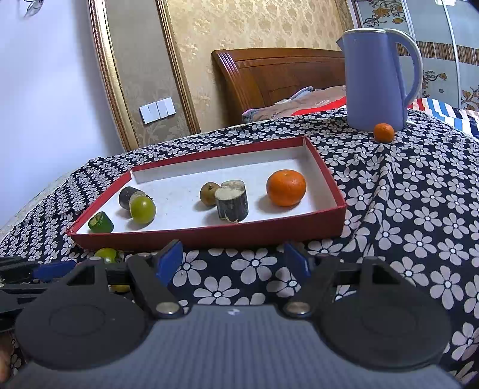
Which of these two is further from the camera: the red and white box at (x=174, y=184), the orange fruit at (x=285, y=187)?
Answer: Of the red and white box at (x=174, y=184) and the orange fruit at (x=285, y=187), the one sitting further away is the red and white box.
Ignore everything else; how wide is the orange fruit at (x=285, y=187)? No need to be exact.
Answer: The breadth of the orange fruit at (x=285, y=187) is about 4 cm.
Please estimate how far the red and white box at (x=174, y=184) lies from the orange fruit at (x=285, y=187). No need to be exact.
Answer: From the red and white box at (x=174, y=184) to the orange fruit at (x=285, y=187) it is 20 cm.
